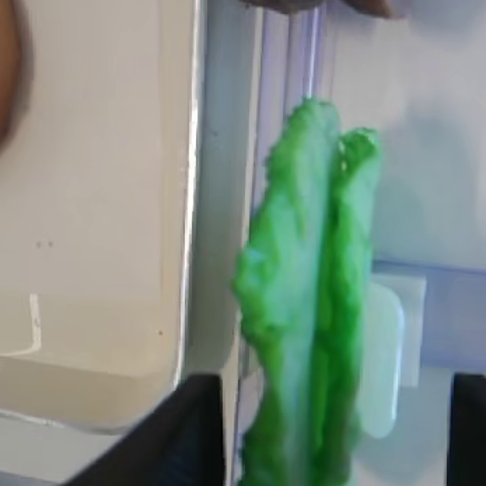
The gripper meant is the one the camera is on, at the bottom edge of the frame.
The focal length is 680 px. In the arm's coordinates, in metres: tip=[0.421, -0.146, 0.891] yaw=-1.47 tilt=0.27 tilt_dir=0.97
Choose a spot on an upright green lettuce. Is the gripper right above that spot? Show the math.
Upright green lettuce: at (304, 371)
Where the gripper would land: (336, 468)
Gap right in the image ≈ -0.004 m
Gap up in the image ≈ 0.019 m
Image right, in the arm's axes = (cos(yaw), sin(yaw)) = (cos(-1.47), sin(-1.47)) = (0.101, -0.995)
Image up, in the arm's axes = (-sin(yaw), cos(yaw)) = (0.995, 0.101)
Move = gap right × image right + gap up × image up = -0.004 × (0.101, -0.995) + 0.019 × (0.995, 0.101) = (0.019, 0.006) m
New position = tip + move = (0.421, -0.146) + (0.019, 0.006) = (0.440, -0.140) m
Length of the move = √(0.019² + 0.006²) = 0.01992 m
Lined up (within 0.02 m)? 0.01992 < 0.02, so yes
